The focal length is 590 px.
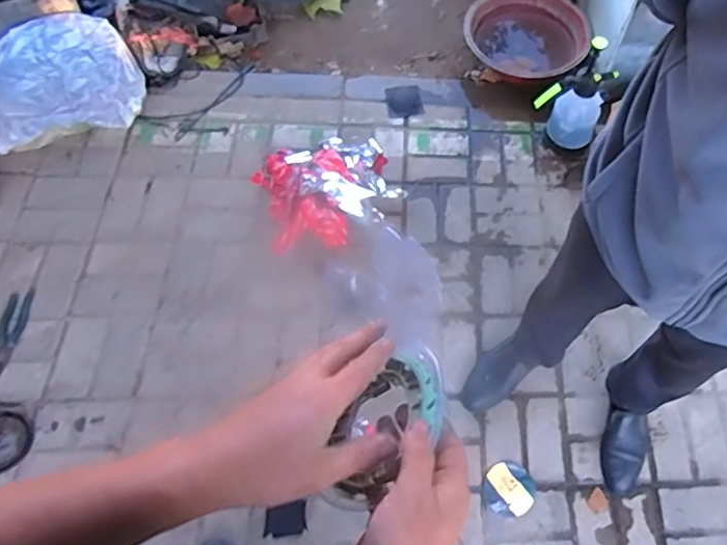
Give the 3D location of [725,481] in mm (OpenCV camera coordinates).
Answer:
(818, 475, 1273)

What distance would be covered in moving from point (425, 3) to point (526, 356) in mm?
1274

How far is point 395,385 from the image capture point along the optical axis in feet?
1.687

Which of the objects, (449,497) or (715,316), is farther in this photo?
(715,316)

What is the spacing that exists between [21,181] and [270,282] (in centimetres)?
72.5

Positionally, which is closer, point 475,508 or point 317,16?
point 475,508

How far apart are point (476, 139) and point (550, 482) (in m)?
0.937

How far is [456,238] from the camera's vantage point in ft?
5.209

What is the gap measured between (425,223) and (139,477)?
125.6 cm

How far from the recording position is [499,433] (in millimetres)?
1374

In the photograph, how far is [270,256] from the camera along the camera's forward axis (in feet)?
5.153

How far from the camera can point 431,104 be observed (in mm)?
1740

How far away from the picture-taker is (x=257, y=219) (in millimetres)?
1631

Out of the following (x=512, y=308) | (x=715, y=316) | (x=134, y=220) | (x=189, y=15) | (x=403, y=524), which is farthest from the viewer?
(x=189, y=15)

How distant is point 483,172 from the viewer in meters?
1.645

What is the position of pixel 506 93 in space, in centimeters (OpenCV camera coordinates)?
(43.8, -55.0, 171.7)

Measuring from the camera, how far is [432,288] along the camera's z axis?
1.512 metres

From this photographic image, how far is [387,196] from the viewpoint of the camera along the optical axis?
1.591 m

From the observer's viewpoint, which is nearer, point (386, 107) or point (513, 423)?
point (513, 423)

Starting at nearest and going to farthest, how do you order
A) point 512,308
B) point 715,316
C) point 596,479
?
point 715,316 → point 596,479 → point 512,308

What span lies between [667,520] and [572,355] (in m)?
0.398

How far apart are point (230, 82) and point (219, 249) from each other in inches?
22.13

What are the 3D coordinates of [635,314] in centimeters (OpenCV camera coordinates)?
(69.1, 10.9, 142.4)
